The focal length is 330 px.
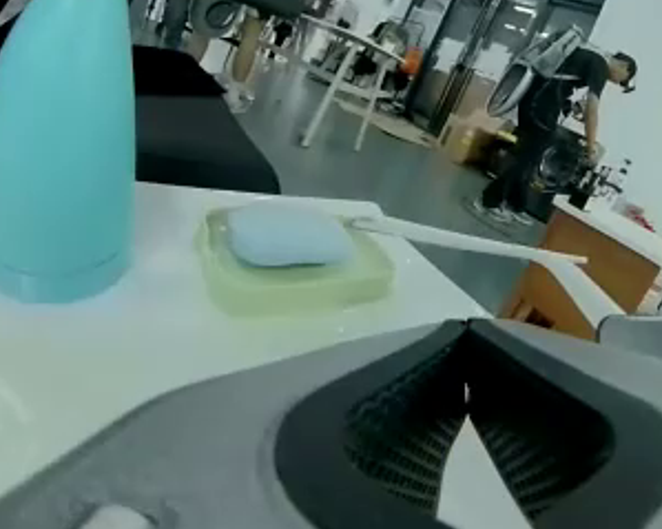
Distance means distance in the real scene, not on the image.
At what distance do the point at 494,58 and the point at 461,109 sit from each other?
0.858 m

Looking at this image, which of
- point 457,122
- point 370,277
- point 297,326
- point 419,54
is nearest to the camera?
point 297,326

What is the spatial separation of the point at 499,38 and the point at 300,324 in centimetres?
477.3

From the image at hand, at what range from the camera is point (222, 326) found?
7.31 inches

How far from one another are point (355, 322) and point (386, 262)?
6.3 centimetres

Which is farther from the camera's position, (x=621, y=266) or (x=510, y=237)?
(x=510, y=237)

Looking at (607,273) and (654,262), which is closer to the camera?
(654,262)

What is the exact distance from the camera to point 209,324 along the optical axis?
0.602 ft

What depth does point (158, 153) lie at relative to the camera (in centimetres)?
33.5

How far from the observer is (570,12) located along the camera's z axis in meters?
2.468

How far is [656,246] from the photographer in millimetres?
794

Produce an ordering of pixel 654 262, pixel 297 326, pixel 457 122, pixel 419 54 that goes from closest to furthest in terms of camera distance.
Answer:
pixel 297 326 → pixel 654 262 → pixel 457 122 → pixel 419 54

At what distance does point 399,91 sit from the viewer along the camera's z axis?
4.714 m

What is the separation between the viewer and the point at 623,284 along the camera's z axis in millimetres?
782

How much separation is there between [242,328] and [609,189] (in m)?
1.485

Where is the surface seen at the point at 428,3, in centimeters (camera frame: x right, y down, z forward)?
(126.1, -412.2, 413.6)

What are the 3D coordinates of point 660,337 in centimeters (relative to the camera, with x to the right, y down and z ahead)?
(13.6, 4.5, 10.4)

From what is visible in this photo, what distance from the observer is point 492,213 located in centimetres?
216.0

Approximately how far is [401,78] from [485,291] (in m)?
4.480

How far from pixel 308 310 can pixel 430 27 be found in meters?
5.528

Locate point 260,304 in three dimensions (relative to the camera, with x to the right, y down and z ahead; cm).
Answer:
(-3.9, 2.2, 20.2)

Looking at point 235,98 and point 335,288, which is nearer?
point 335,288

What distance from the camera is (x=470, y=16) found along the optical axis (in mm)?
3587
